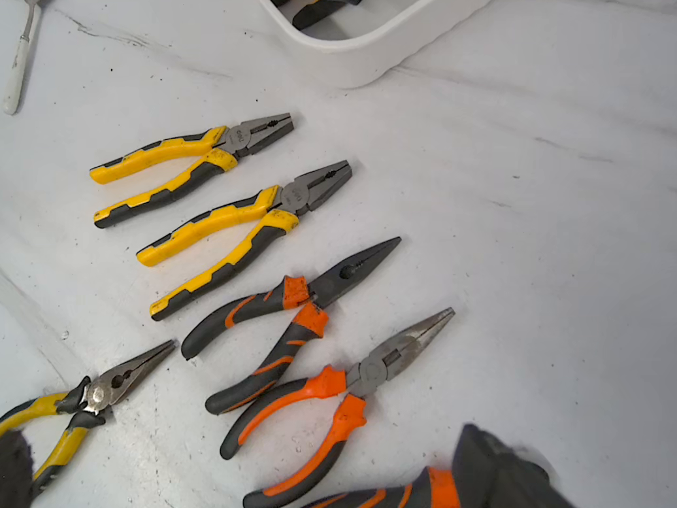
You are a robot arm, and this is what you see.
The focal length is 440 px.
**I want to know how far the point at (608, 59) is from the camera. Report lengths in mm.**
343 mm.

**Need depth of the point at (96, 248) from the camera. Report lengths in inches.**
13.1 in.

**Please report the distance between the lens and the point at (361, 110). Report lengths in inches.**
13.7 in.

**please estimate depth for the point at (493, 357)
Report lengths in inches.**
11.6 in.

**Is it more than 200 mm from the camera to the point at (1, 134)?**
Yep.

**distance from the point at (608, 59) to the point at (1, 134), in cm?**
52.3 cm.

